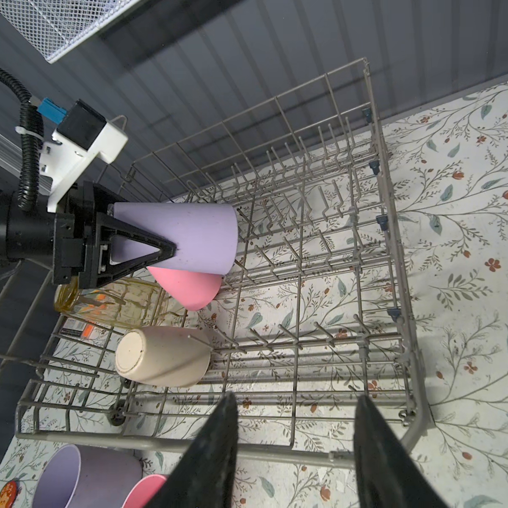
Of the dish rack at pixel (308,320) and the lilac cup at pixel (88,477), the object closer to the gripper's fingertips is the dish rack.
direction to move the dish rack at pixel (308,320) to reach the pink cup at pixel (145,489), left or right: left
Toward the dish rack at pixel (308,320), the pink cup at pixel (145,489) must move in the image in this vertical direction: up.
